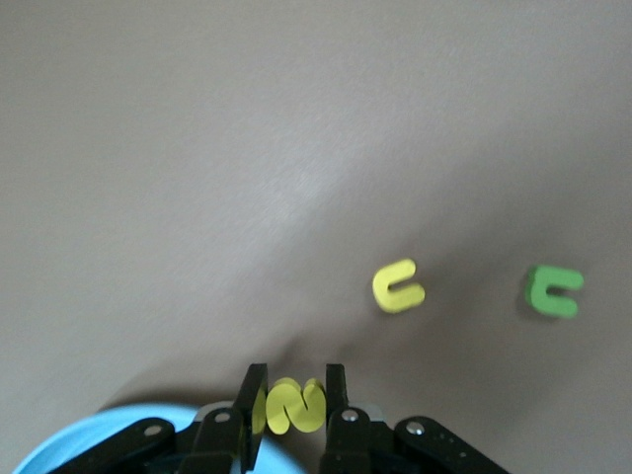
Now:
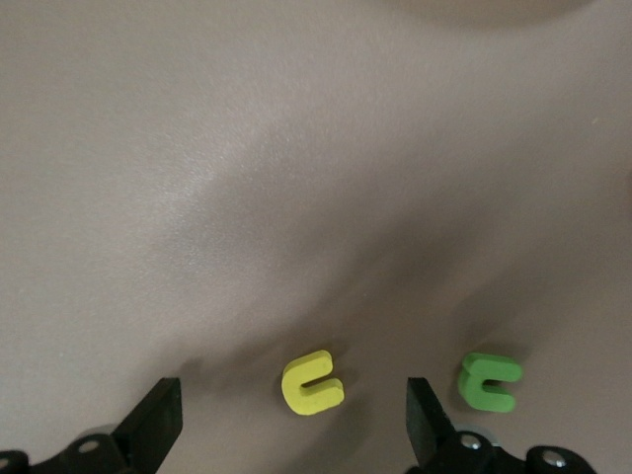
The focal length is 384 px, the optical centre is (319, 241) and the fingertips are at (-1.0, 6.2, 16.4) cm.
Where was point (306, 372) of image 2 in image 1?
[393, 274]
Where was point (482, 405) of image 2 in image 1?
[546, 309]
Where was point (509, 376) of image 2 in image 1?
[571, 284]
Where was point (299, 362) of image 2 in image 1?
[388, 267]
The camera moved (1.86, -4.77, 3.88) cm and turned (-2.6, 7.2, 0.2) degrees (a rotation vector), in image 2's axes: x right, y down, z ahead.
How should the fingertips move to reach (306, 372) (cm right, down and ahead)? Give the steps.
Same point in image 1: (393, 274)
Lens distortion: small
Without the rotation = (393, 274) rotated by (2.6, -7.2, -0.2) degrees = (344, 256)
Disparity in y = 256 - 372 = -116 px
Pixels from centre = 256 - 241 = 15 px
Depth = (focal length * move down - pixels from centre * move ahead) / disparity = (384 * (-4.77) - 15 * 3.88) / (-116) = (-1831.68 - 58.2) / (-116) = -1889.88 / (-116) = 16.3 cm
Right of the camera = (x - centre x) * depth / focal length = (306 - 319) * 16.3 / 384 = -0.6 cm
Down from the camera = (y - centre y) * depth / focal length = (372 - 241) * 16.3 / 384 = 5.6 cm
Offset = (right, down, depth) - fingertips = (-0.6, 5.6, 16.3) - (-1.0, 6.2, 16.4) = (0.4, -0.6, -0.1) cm
Between the fingers? yes
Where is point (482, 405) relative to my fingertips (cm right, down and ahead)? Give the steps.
Same point in image 1: (546, 309)
Lens distortion: small
Without the rotation = (546, 309) rotated by (2.6, -7.2, -0.2) degrees = (484, 287)
Disparity in y = 287 - 405 = -118 px
Pixels from centre = 287 - 241 = 46 px
Depth = (focal length * move down - pixels from centre * move ahead) / disparity = (384 * (-4.77) - 46 * 3.88) / (-118) = (-1831.68 - 178.48) / (-118) = -2010.16 / (-118) = 17.0 cm
Right of the camera: about 7.3 cm
Down from the camera: about 7.4 cm
Offset = (right, down, depth) - fingertips = (7.3, 7.4, 17.0) - (-1.0, 6.2, 16.4) = (8.3, 1.2, 0.6) cm
Between the fingers? no
